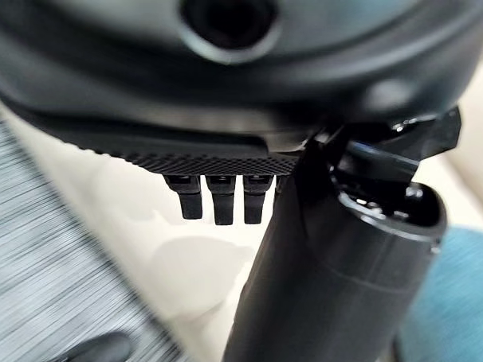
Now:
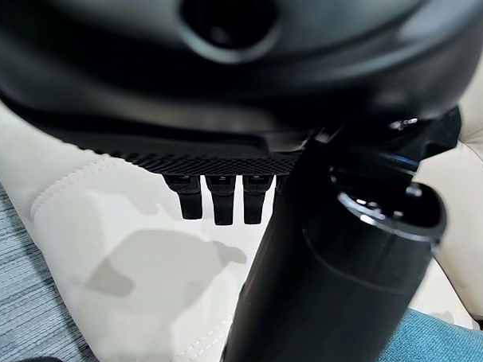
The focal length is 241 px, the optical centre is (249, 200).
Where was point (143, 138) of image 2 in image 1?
on the gripper
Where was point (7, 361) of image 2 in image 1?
[84, 338]
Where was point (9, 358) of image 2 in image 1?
[86, 335]
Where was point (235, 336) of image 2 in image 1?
on the gripper
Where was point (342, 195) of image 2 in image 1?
on the gripper
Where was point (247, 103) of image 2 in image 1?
on the gripper
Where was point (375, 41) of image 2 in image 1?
on the gripper
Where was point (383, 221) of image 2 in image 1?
on the gripper
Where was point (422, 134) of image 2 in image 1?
on the gripper
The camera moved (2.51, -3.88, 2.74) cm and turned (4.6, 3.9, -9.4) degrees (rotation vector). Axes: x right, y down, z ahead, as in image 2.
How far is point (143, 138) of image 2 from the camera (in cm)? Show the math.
In image 1: it moves with the camera, so can't triangulate
Estimated depth ≈ 6.2 cm
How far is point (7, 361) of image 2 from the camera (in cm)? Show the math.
In image 1: (84, 338)
Lens distortion: too large to triangulate
Estimated depth ≈ 52.6 cm
